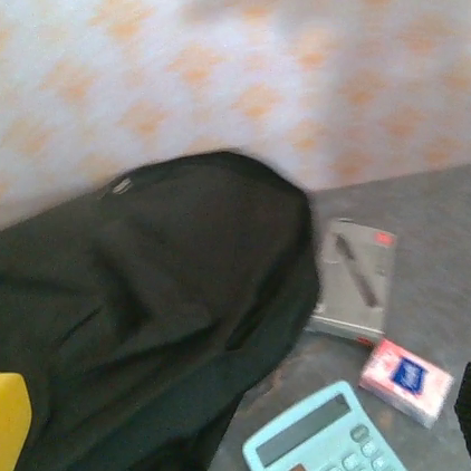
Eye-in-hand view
Query: If the gripper's fingertips are the origin and the axes are the camera's (x right, y down, z forward), what are the small pink-and-white packet's coordinates in millimetres?
Result: (165, 120, 334)
Query: Estimate the pale teal plastic calculator's position minus the fingertip point, component-wise along the camera axes x right, y down, z forward, in millimetres.
Result: (79, 165, 297)
